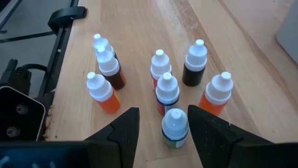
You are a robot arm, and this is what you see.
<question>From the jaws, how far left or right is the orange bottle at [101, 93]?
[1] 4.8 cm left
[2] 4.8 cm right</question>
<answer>1</answer>
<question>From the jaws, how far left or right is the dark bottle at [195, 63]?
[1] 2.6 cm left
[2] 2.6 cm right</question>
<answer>2</answer>
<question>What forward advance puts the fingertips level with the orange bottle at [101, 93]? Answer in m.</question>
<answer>0.011 m</answer>
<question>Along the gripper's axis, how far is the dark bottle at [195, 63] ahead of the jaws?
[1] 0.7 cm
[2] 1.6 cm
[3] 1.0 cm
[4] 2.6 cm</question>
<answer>4</answer>
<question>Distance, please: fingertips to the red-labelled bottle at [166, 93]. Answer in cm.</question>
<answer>1.2 cm</answer>
